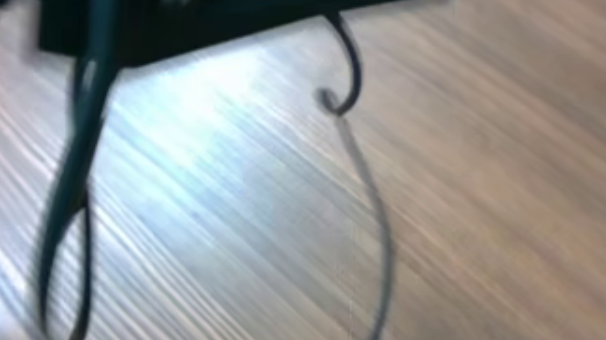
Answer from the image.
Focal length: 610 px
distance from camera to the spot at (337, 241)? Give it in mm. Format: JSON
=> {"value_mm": 444}
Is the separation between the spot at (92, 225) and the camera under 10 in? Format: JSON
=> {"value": false}
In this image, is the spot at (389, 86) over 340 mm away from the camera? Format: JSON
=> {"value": true}
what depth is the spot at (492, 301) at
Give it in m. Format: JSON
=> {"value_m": 0.416}
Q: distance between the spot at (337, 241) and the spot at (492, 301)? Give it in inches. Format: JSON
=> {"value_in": 4.6}
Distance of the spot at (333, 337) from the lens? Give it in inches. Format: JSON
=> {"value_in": 16.5}
